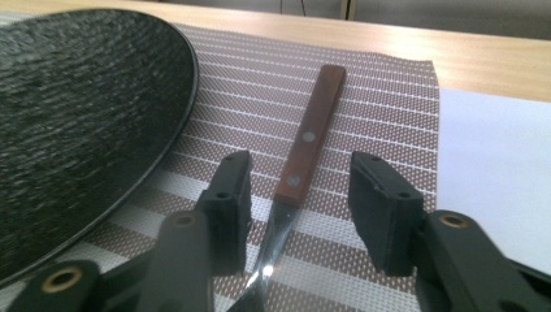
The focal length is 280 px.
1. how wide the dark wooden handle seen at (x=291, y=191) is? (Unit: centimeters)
1.4 centimeters
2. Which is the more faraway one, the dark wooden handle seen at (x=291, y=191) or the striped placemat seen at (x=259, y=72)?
The striped placemat
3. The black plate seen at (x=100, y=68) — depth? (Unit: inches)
7.1 inches
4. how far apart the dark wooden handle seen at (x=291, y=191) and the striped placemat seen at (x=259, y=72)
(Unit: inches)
3.7 inches
